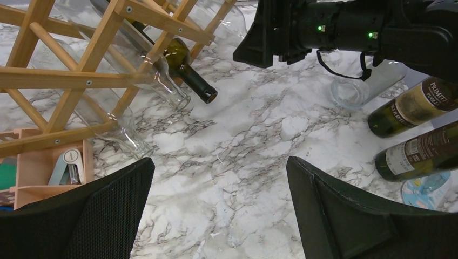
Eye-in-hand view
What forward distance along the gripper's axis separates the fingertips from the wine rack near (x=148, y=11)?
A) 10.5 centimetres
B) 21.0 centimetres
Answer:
B) 21.0 centimetres
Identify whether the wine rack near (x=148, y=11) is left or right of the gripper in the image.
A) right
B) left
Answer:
B) left
